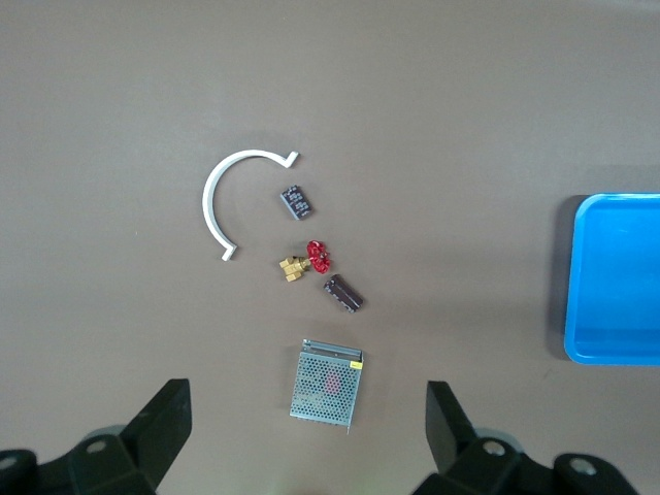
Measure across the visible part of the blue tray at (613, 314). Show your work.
Real span ≈ 26.0 cm
Edges: (612, 194), (612, 364)
Span in the image = 364 − 194 = 170 px
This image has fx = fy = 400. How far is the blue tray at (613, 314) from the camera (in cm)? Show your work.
Distance = focal length × real span ÷ span in the image = 400 × 26.0 ÷ 170 = 61.2 cm
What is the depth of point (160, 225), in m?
0.64
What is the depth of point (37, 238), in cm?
64.8
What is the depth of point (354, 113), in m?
0.61
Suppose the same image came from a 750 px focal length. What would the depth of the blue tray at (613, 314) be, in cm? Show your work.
Distance = focal length × real span ÷ span in the image = 750 × 26.0 ÷ 170 = 114.7 cm
